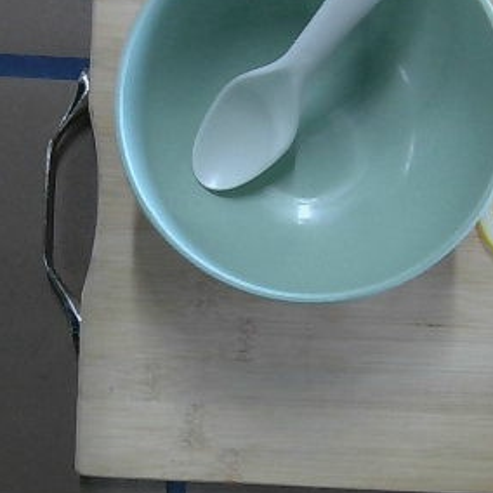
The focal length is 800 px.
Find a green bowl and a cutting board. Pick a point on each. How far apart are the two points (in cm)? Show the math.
Green bowl: pixel (316, 101), depth ≈ 32.6 cm
Cutting board: pixel (236, 412), depth ≈ 34.9 cm
Gap across the image ≈ 13.3 cm
Depth gap = 34.9 - 32.6 = 2.3 cm
Distance = √(gap across the image² + depth gap²) = √(13.3² + 2.3²) = 13.5 cm
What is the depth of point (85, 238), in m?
0.355
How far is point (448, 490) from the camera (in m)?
0.352
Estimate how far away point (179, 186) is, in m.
0.310
